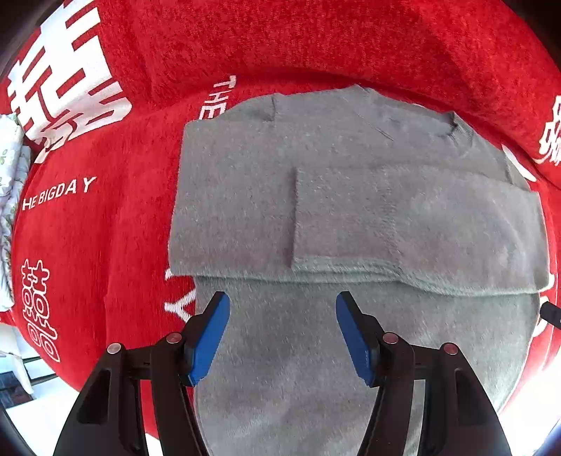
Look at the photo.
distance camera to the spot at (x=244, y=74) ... 8.1 inches.
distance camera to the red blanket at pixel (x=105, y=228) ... 7.9 inches.
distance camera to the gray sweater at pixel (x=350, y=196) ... 6.3 inches.
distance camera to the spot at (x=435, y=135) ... 7.2 inches.
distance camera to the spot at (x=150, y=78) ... 8.0 inches.
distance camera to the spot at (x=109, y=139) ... 9.1 inches.
